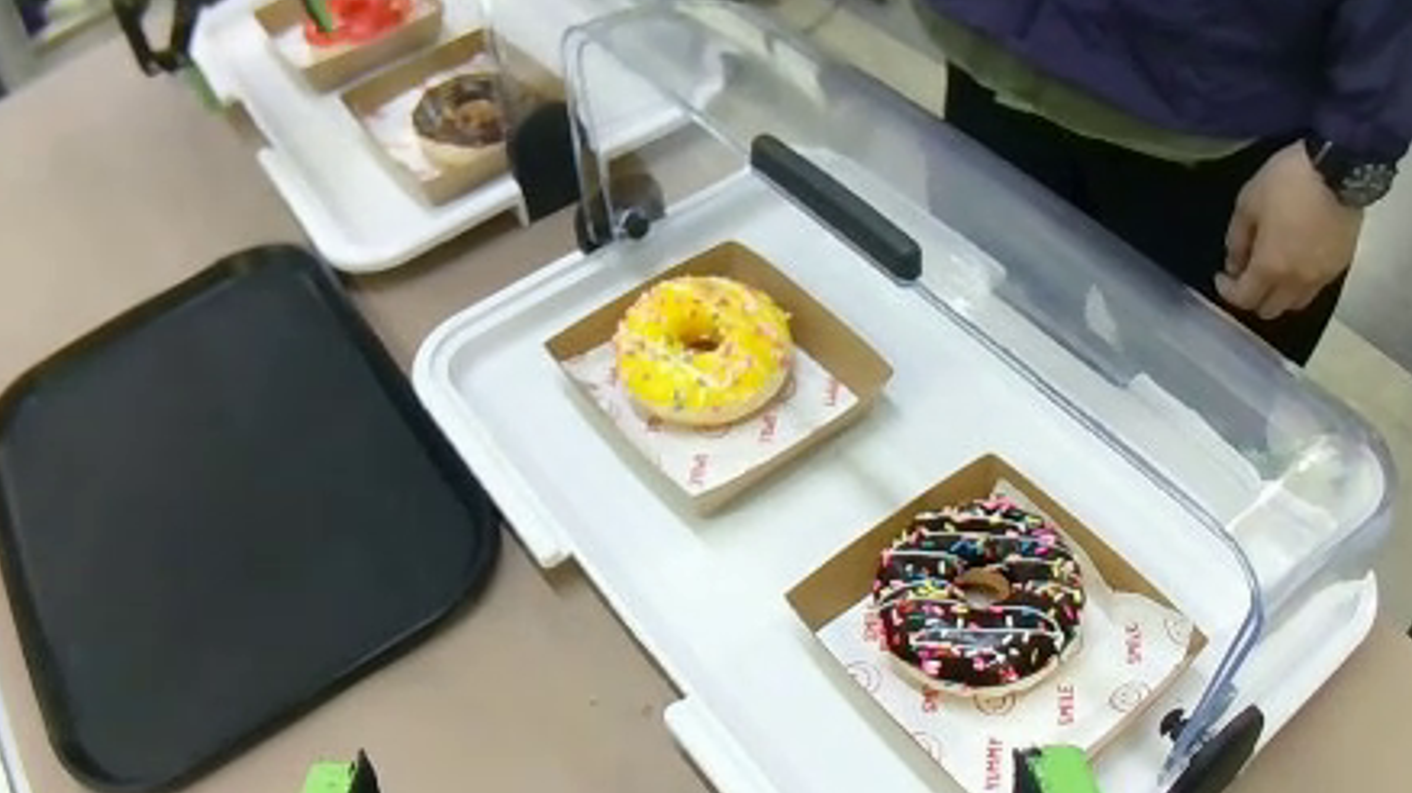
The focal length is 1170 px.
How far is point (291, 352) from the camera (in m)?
0.67
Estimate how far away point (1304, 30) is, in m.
0.60
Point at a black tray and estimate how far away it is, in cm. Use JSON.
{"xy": [236, 514], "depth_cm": 59.5}
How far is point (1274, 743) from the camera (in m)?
0.47
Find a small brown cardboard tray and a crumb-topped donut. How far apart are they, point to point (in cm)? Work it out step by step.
Small brown cardboard tray: pixel (710, 469), depth ≈ 58.6 cm
Crumb-topped donut: pixel (981, 588), depth ≈ 49.5 cm
Gap across the image ≈ 13.0 cm
Depth gap = 58.6 − 49.5 = 9.1 cm
Distance = √(gap across the image² + depth gap²) = √(13.0² + 9.1²) = 15.9 cm
